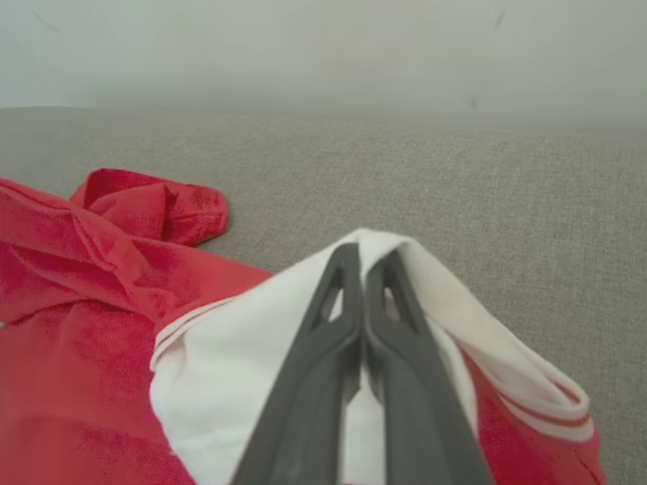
The scene depth at pixel (562, 268) is twenty-three centimetres.
The scene depth at pixel (32, 284) is twenty-seven centimetres.
The scene depth at pixel (36, 257) is twenty-six centimetres.
The scene depth at pixel (48, 112) is fifty centimetres.
The scene depth at pixel (302, 135) is thirty-six centimetres.
The scene depth at pixel (28, 81) is seventy-five centimetres.
Measured from the camera, pixel (49, 115) is forty-nine centimetres away.
The Euclidean distance from pixel (32, 284) to pixel (302, 135) measures nineteen centimetres.
